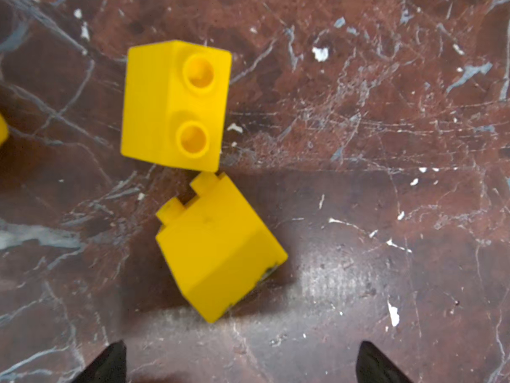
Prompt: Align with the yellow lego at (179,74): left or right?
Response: left

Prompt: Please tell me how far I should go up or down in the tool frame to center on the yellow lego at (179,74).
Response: up by 8.1 centimetres

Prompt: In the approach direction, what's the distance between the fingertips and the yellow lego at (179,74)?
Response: 2.2 centimetres

